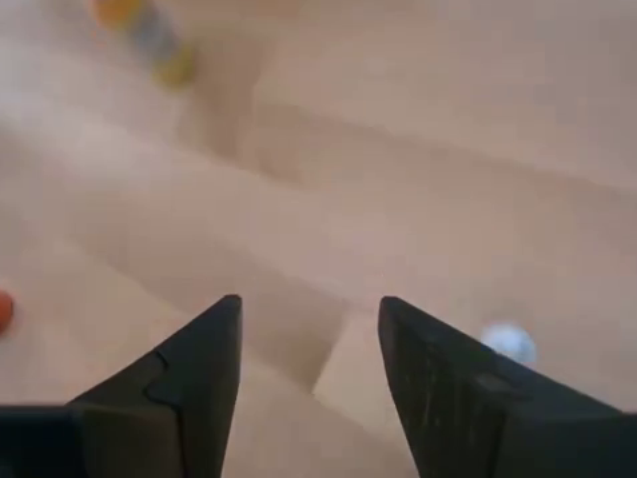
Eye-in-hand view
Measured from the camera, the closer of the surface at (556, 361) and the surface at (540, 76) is the surface at (556, 361).
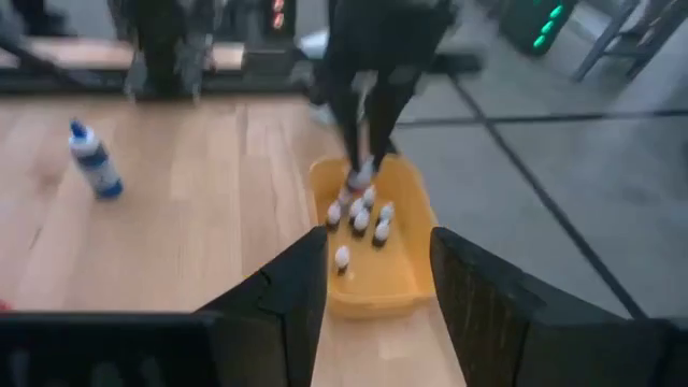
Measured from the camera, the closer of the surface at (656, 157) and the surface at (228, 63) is the surface at (228, 63).
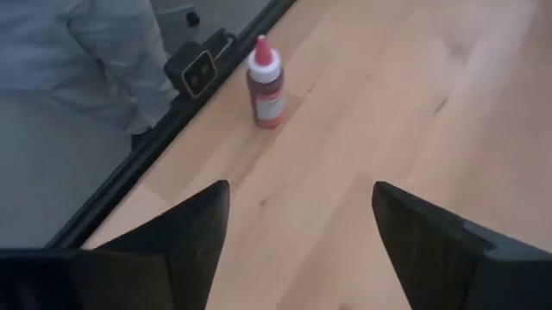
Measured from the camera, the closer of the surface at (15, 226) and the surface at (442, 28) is the surface at (442, 28).
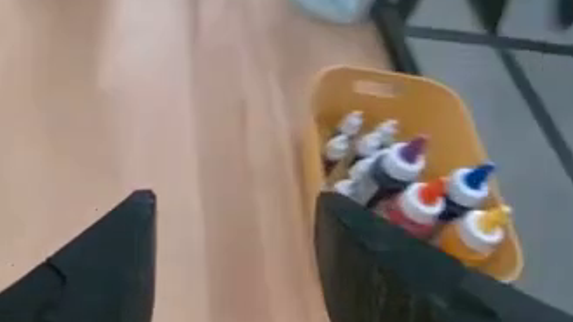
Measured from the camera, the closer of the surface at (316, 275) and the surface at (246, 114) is the surface at (316, 275).
